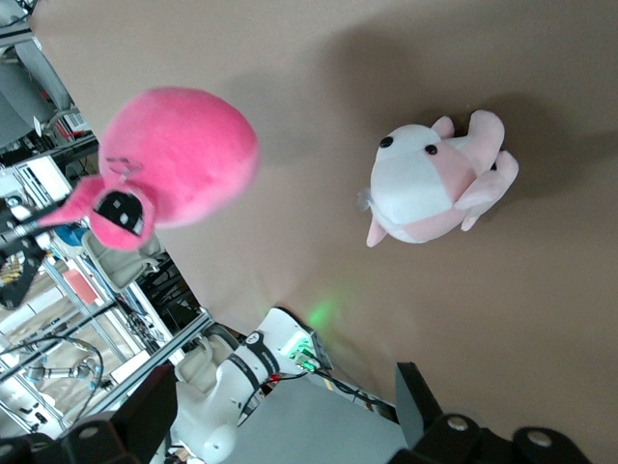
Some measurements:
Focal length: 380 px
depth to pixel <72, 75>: 1106 mm
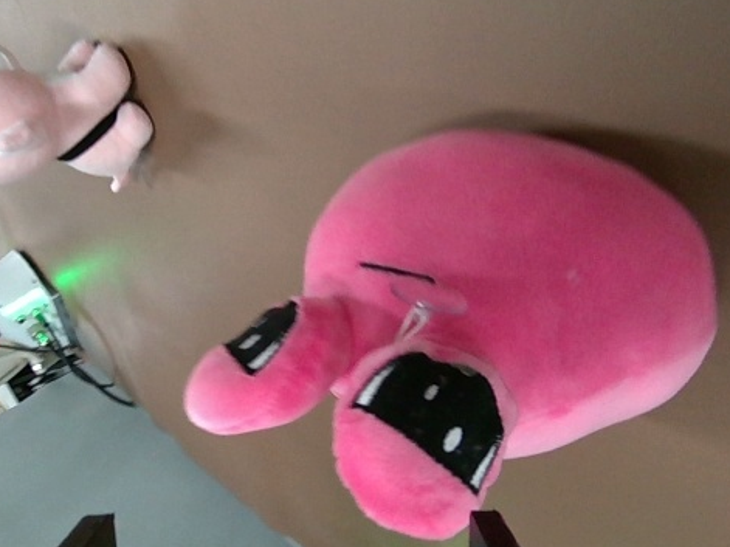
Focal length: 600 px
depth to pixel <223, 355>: 213 mm
